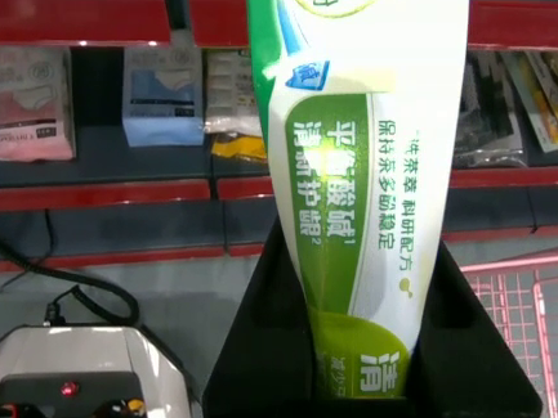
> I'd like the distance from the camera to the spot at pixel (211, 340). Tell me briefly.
112.3 cm or so.
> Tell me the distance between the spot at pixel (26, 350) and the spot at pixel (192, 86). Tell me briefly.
That's roughly 67.4 cm.
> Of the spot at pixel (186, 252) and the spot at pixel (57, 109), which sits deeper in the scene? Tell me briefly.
The spot at pixel (186, 252) is farther.
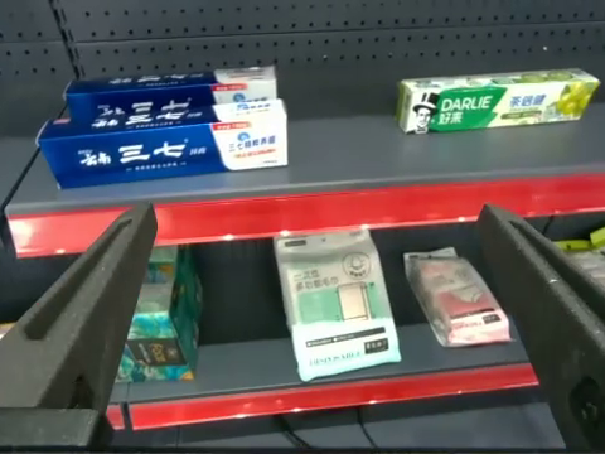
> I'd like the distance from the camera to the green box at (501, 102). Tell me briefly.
47.5 cm or so.
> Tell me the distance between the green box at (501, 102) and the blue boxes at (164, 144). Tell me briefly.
That's roughly 36.8 cm.
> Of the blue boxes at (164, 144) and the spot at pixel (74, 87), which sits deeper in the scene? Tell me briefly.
The spot at pixel (74, 87) is farther.
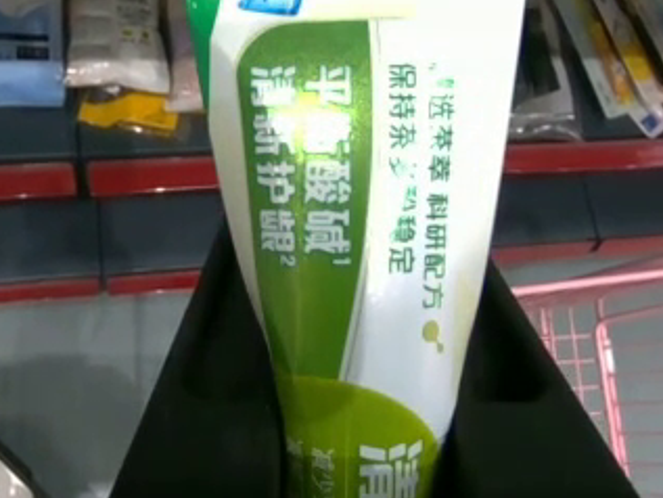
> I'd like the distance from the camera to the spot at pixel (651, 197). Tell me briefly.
128.4 cm or so.
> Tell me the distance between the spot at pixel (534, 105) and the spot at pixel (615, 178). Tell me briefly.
That's roughly 57.5 cm.
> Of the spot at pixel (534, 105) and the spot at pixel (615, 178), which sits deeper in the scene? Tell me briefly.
The spot at pixel (615, 178) is farther.
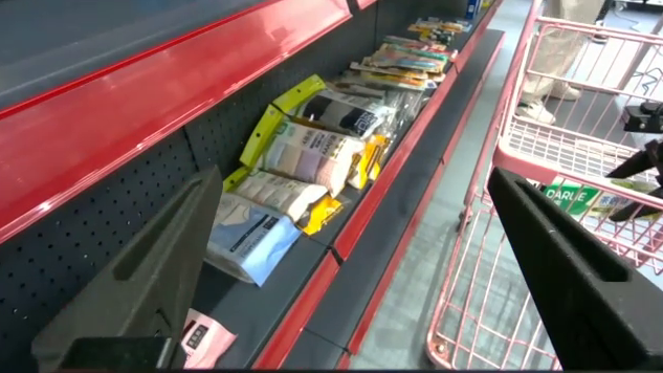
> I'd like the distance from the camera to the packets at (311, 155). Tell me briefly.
70.0 cm or so.
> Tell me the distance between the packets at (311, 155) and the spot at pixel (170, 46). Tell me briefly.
That's roughly 51.4 cm.
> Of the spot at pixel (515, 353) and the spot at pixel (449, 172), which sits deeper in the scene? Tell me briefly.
The spot at pixel (449, 172) is farther.
